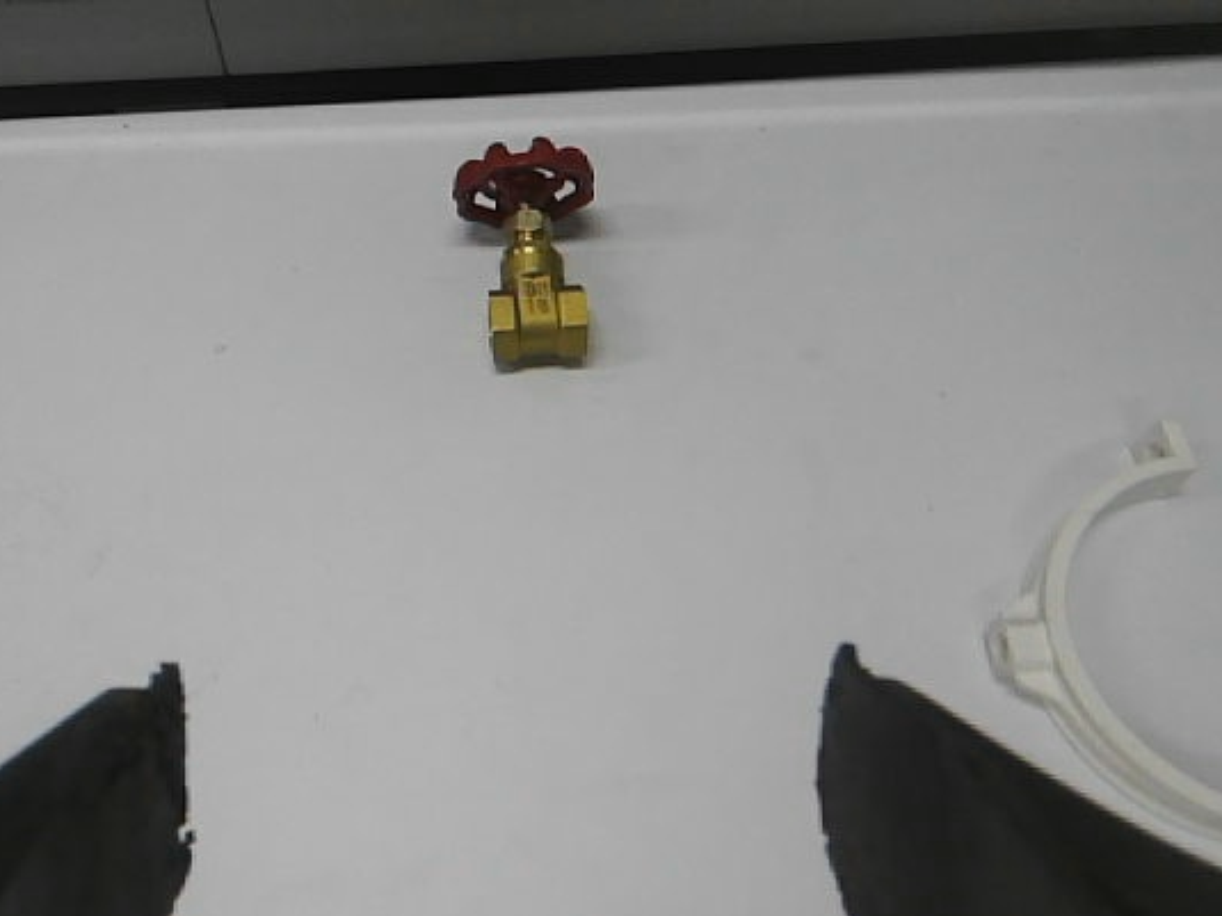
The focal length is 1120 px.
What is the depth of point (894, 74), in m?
0.471
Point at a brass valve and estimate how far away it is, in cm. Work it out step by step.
Position in the image: (519, 193)
Edges: (524, 154), (524, 366)
Span in pixels = 366 - 154 = 212 px
Physical span ~ 7.3 cm
Distance = focal length * physical span / span in pixels = 1120 * 7.3 / 212 = 38.6 cm
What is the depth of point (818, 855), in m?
0.326
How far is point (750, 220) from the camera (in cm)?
43.3
